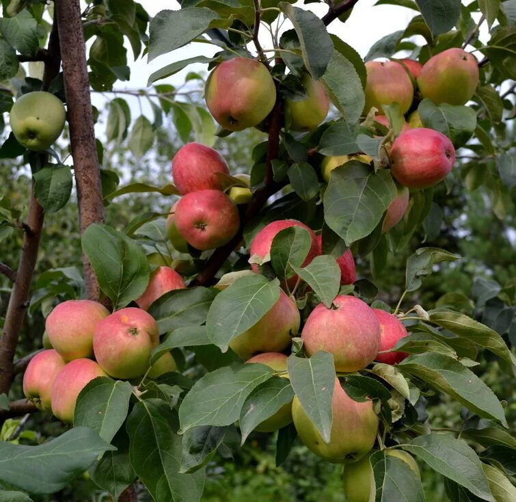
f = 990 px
### Kindly provide the distance between the unripe green apple at x=240, y=93 and the green leaf at x=455, y=383. A rough figure will do. Spell it out.
three hundred twenty-six millimetres

### Identify the larger of the green leaf at x=455, y=383 and the cluster of apple at x=87, y=343.
the cluster of apple

### Can you estimate how wide the unripe green apple at x=240, y=93 actually is? A rough figure will do. Spell it out.
sixty-six millimetres

### Which is closer: the cluster of apple at x=87, y=343, the green leaf at x=455, y=383?
the green leaf

### How far does the camera sit from the red apple at x=344, y=333? A rough figure will do. Spell it out.
eight hundred five millimetres

### The green apple at x=37, y=120 — depth? A rough figure will do. Spell it out.
one thousand forty-seven millimetres

